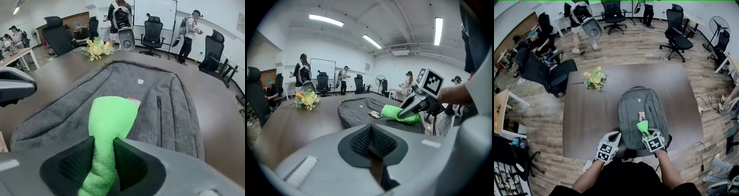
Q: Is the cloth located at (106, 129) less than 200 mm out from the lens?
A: yes
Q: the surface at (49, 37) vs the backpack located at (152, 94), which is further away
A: surface at (49, 37)
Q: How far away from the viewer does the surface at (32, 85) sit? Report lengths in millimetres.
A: 107
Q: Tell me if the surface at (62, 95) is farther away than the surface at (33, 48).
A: no
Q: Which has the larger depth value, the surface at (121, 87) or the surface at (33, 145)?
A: surface at (121, 87)
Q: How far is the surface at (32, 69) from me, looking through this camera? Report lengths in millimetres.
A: 1815
